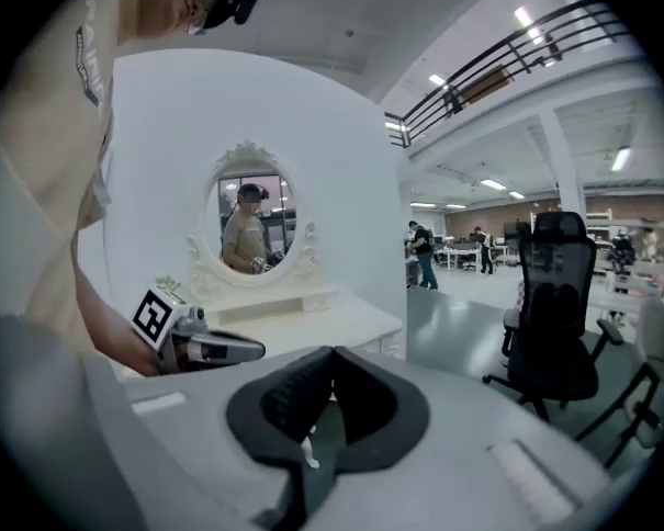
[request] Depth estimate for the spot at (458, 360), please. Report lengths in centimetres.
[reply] 116cm
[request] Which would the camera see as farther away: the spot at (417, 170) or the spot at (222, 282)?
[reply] the spot at (417, 170)
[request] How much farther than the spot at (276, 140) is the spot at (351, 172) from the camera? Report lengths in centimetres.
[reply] 16cm
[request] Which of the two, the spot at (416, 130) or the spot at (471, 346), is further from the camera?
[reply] the spot at (416, 130)
